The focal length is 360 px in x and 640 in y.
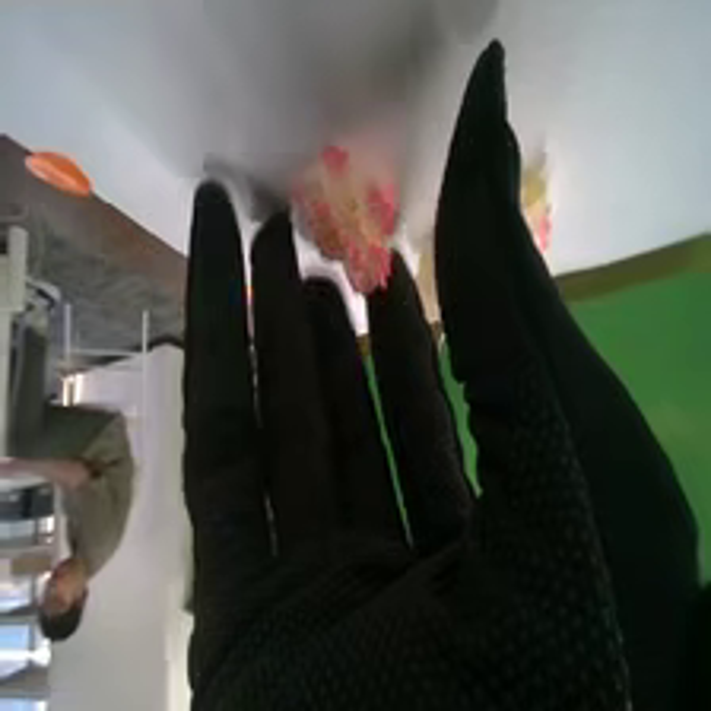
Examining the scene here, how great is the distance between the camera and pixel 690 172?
0.565ft

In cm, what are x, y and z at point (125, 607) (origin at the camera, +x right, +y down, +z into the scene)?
(-164.2, 100.8, 249.9)

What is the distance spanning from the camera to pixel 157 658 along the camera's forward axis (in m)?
2.442

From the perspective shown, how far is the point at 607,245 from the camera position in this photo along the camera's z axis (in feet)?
0.727

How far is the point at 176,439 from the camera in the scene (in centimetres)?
260.8

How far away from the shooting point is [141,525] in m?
2.545

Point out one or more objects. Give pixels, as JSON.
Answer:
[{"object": "blurry flower", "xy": [347, 211]}]

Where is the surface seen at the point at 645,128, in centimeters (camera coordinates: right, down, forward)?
(11.4, -5.0, 14.1)

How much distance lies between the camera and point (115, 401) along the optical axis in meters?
2.546

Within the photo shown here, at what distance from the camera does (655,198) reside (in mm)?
185

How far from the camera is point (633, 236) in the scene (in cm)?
21.6

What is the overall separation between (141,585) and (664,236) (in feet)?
9.902
